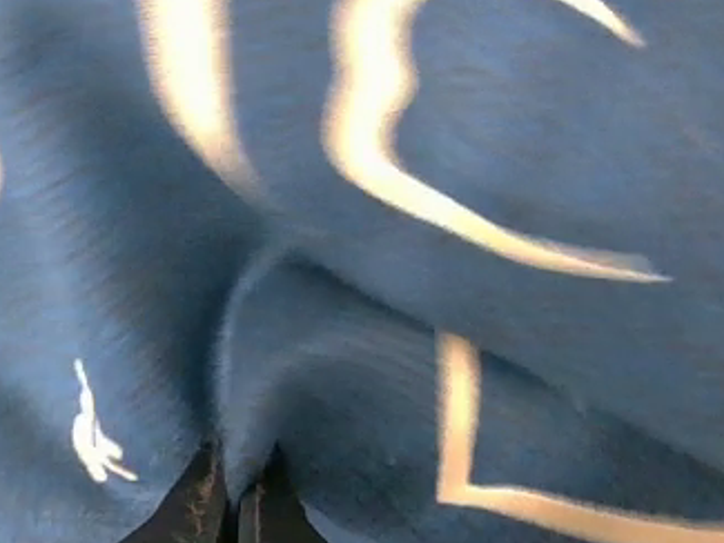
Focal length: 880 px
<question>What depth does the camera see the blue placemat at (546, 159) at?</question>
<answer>13.0 centimeters</answer>
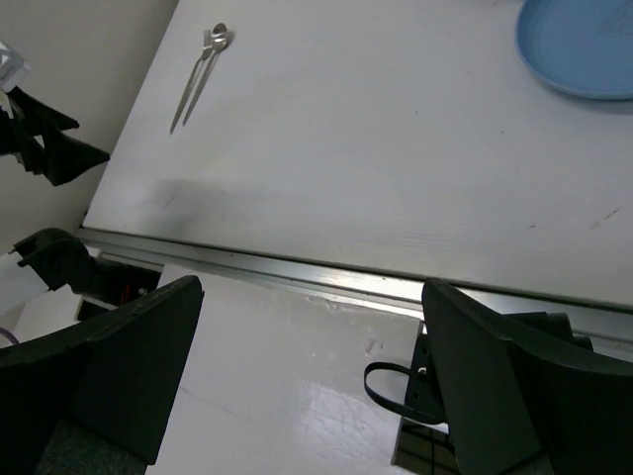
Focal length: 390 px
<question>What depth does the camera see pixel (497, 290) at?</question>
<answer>35.8 centimeters</answer>
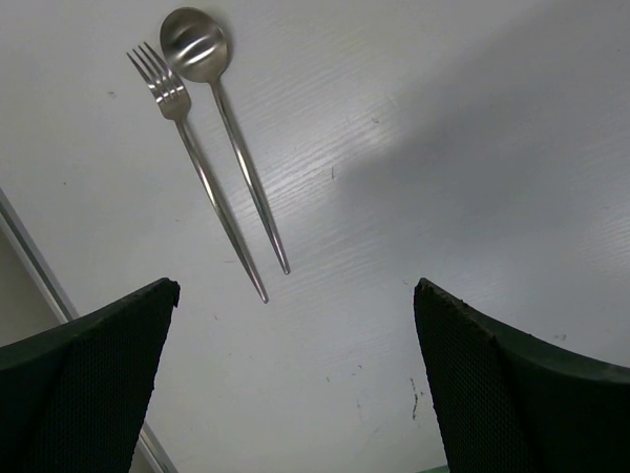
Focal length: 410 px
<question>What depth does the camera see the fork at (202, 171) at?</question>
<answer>33.3 centimeters</answer>
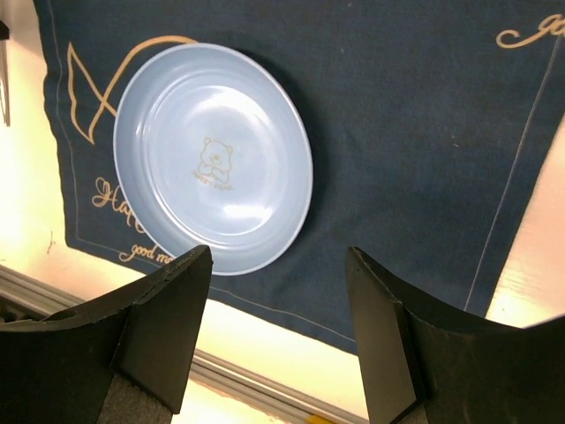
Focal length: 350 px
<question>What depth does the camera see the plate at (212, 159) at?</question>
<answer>31.9 centimeters</answer>
